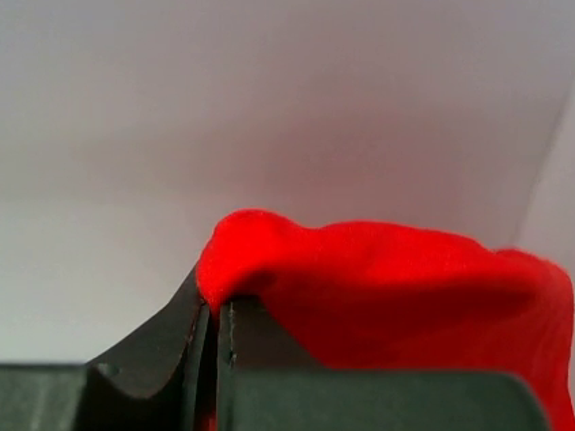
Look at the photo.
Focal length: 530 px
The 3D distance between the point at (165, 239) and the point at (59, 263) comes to 11.3 centimeters.
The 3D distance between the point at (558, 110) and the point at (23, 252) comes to 47.4 centimeters.
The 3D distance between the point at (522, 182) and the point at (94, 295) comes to 41.8 centimeters.
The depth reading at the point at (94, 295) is 53.8 centimeters.
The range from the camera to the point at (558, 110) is 40.7 centimeters.
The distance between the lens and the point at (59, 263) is 50.3 centimeters.
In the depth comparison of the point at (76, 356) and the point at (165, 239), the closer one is the point at (165, 239).
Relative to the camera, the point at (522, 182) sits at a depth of 45.5 centimeters.
